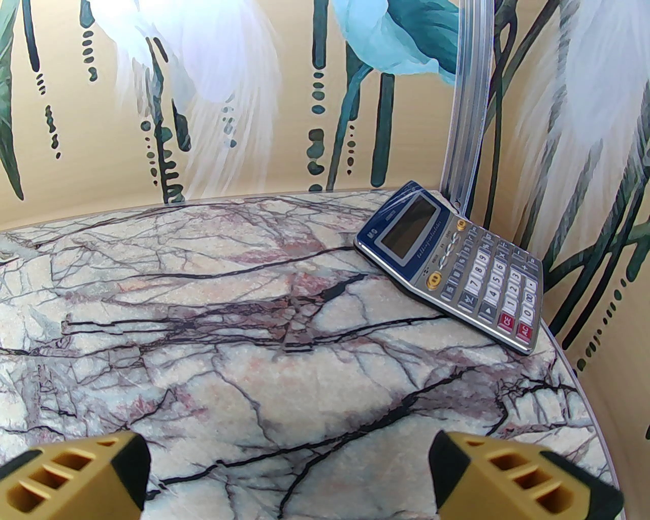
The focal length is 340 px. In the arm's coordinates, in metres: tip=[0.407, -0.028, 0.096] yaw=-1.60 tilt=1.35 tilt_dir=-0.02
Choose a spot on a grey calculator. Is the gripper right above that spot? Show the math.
Grey calculator: at (457, 269)
Going straight down, the gripper lands at: (300, 493)
Gap right in the image ≈ 0.136 m
Gap up in the image ≈ 0.163 m
Image right, in the arm's axes = (cos(yaw), sin(yaw)) = (cos(-1.60), sin(-1.60)) = (-0.029, -1.000)
Image up, in the arm's axes = (-sin(yaw), cos(yaw)) = (1.000, -0.029)
Move = gap right × image right + gap up × image up = 0.136 × (-0.029, -1.000) + 0.163 × (1.000, -0.029) = (0.159, -0.141) m
Target = tip + move = (0.407, -0.028) + (0.159, -0.141) = (0.566, -0.169) m
Length of the move = √(0.159² + (-0.141)²) = 0.213 m
Lined up (within 0.02 m)? 0.213 ≥ 0.02, so no
